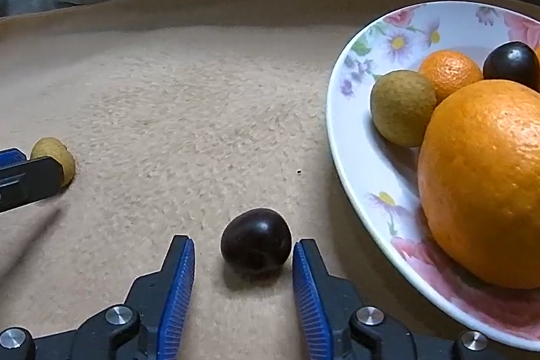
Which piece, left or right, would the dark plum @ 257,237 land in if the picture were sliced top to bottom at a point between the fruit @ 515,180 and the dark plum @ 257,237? left
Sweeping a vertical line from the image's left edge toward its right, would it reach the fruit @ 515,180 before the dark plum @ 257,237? no
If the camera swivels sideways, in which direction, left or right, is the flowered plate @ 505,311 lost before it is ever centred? left
